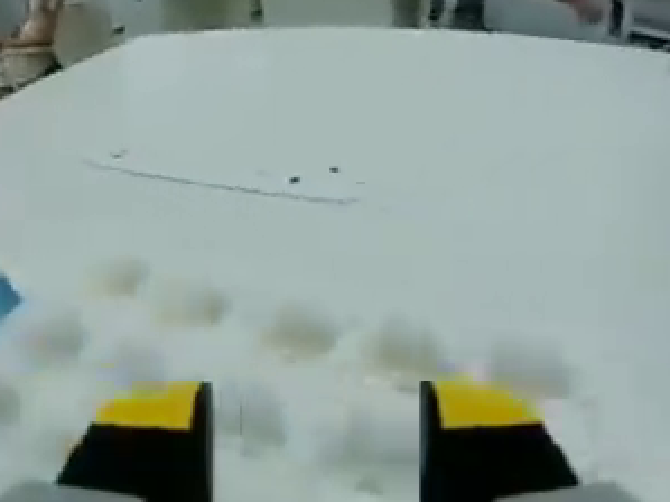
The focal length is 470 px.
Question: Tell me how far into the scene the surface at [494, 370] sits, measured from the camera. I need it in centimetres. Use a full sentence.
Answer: Measured from the camera, the surface at [494, 370] is 21 cm away.

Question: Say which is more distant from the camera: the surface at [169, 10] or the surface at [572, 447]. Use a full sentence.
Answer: From the camera's viewpoint, the farther of the surface at [169, 10] and the surface at [572, 447] is the surface at [169, 10].

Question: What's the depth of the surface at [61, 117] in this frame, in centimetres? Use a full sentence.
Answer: The surface at [61, 117] is at a depth of 55 cm.

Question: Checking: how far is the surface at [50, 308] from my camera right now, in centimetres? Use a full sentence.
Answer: The camera depth at the surface at [50, 308] is 21 cm.

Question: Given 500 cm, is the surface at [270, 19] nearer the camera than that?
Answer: Yes

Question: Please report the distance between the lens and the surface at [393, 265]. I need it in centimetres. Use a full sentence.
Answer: The surface at [393, 265] appears at a camera distance of 28 cm.

